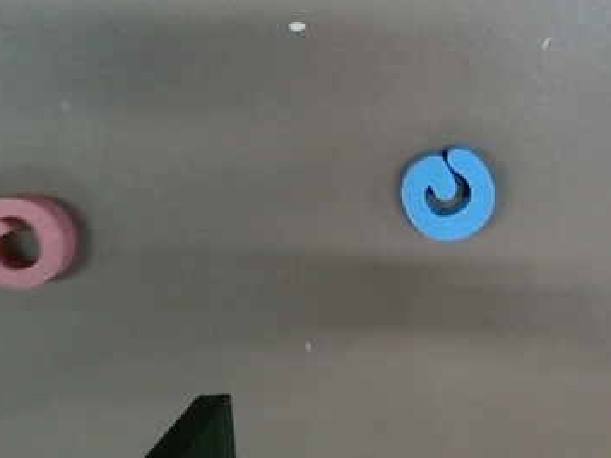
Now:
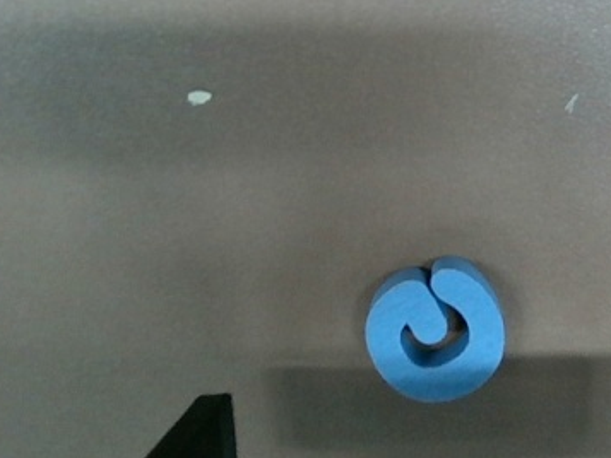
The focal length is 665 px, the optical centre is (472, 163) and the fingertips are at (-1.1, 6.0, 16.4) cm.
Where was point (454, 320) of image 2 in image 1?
[462, 185]
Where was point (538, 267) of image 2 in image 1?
[519, 155]
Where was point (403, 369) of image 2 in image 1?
[425, 217]
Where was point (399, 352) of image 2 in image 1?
[423, 205]
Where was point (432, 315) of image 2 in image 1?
[447, 180]
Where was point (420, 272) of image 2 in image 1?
[439, 152]
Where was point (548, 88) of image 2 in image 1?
[531, 31]
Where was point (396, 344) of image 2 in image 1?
[421, 199]
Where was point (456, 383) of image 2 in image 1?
[460, 228]
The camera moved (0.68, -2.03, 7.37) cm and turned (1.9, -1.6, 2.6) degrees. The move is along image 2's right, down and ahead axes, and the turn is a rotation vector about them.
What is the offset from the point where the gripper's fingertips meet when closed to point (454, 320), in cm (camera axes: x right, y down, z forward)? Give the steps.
In image 1: (462, 185)
Lens distortion: small
Without the rotation = (462, 185) rotated by (-1.9, 1.6, -2.6) degrees = (482, 207)
Parallax in y = 207 - 320 = -113 px
Pixels from centre = 207 - 163 = 44 px
Depth = (focal length * move down - pixels from centre * move ahead) / parallax = (665 * (-2.03) - 44 * 7.37) / (-113) = (-1349.95 - 324.28) / (-113) = -1674.23 / (-113) = 14.8 cm
Right of the camera = (x - centre x) * depth / focal length = (454 - 472) * 14.8 / 665 = -0.4 cm
Down from the camera = (y - centre y) * depth / focal length = (320 - 163) * 14.8 / 665 = 3.5 cm
Offset = (right, down, depth) - fingertips = (-0.4, 3.5, 14.8) - (-1.1, 6.0, 16.4) = (0.7, -2.5, -1.6) cm
Between the fingers? no
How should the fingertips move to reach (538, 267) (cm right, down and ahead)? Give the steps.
In image 1: (519, 155)
Lens distortion: small
Without the rotation = (519, 155) rotated by (-1.9, 1.6, -2.6) degrees = (538, 175)
Parallax in y = 175 - 267 = -92 px
Pixels from centre = 175 - 163 = 12 px
Depth = (focal length * move down - pixels from centre * move ahead) / parallax = (665 * (-2.03) - 12 * 7.37) / (-92) = (-1349.95 - 88.44) / (-92) = -1438.39 / (-92) = 15.6 cm
Right of the camera = (x - centre x) * depth / focal length = (538 - 472) * 15.6 / 665 = 1.5 cm
Down from the camera = (y - centre y) * depth / focal length = (267 - 163) * 15.6 / 665 = 2.4 cm
Offset = (right, down, depth) - fingertips = (1.5, 2.4, 15.6) - (-1.1, 6.0, 16.4) = (2.6, -3.6, -0.8) cm
Between the fingers? no
